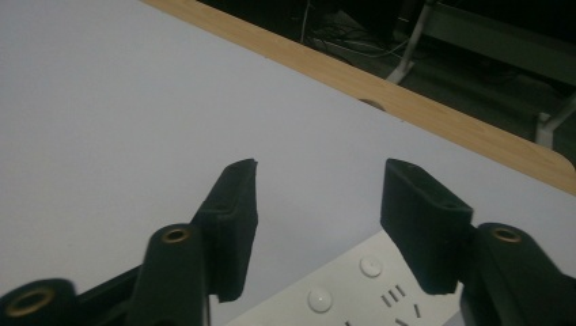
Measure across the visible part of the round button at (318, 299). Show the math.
Physical size ≈ 1.4 cm
Edge pixels: (308, 294), (330, 305)
Size in pixels = √((330 - 308)² + (305 - 294)²) = 25 px
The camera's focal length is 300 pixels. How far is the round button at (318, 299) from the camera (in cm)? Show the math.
Distance from the camera = focal length × physical size / size in pixels = 300 × 1.4 / 25 = 16.8 cm
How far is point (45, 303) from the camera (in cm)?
5.2
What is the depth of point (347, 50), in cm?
168.1
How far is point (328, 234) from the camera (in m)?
0.238
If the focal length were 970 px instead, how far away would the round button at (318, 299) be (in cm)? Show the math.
Distance from the camera = focal length × physical size / size in pixels = 970 × 1.4 / 25 = 54.3 cm
